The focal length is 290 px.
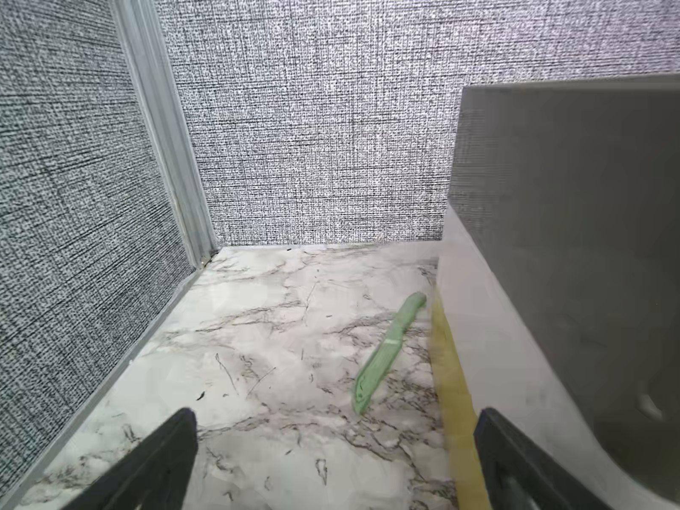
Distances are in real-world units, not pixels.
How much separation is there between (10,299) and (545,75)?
0.676m

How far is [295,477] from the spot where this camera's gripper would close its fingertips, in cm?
13.5

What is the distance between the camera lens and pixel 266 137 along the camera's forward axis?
1.519 feet

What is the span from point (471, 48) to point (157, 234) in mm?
509

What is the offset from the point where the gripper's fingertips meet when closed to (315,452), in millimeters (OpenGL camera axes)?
(-14, -83, -110)

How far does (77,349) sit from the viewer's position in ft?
0.917

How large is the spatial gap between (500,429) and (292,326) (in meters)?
0.259

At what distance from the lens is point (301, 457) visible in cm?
20.2

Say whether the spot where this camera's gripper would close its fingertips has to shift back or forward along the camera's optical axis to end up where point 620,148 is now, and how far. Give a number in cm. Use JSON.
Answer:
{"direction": "back", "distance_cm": 2.8}

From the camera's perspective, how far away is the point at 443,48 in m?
0.407

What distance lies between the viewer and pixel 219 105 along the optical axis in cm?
44.3

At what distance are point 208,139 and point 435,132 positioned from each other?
368 mm

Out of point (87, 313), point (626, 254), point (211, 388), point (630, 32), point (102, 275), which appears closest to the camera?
point (626, 254)

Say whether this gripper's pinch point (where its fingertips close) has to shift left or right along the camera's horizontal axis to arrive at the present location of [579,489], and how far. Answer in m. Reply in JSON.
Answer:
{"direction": "right", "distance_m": 0.050}

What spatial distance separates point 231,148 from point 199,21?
0.530 feet

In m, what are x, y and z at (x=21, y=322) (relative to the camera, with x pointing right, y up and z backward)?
(-0.278, -0.055, -0.234)

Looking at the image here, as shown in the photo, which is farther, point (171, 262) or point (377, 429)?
point (171, 262)

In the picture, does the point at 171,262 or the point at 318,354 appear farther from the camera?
the point at 171,262

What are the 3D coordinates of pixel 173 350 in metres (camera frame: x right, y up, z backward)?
(-0.176, -0.095, -0.291)

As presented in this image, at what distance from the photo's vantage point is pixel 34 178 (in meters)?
0.252

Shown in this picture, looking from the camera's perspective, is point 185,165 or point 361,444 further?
point 185,165

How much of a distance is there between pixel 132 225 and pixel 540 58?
0.604 m

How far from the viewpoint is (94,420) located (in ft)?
0.763

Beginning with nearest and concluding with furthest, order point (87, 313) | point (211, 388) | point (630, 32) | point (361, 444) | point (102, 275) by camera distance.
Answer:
point (361, 444) → point (211, 388) → point (87, 313) → point (102, 275) → point (630, 32)

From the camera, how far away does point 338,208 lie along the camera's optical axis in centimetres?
50.5

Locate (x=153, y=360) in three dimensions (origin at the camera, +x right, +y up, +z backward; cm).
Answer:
(-19.2, -10.2, -28.2)

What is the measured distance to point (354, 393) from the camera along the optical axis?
0.244 meters
